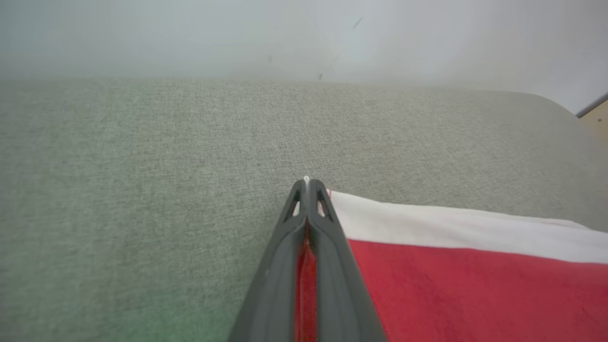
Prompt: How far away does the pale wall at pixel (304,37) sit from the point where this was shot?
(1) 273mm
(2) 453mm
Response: (1) 273mm

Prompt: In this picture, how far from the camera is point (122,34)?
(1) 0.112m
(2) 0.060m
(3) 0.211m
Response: (3) 0.211m

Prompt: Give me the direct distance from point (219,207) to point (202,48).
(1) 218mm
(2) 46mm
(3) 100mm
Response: (1) 218mm

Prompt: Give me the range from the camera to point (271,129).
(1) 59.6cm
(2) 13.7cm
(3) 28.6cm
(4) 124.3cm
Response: (2) 13.7cm

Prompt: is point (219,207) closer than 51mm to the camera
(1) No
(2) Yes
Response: (1) No

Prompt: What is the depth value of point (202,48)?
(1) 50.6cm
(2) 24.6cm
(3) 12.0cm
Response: (2) 24.6cm

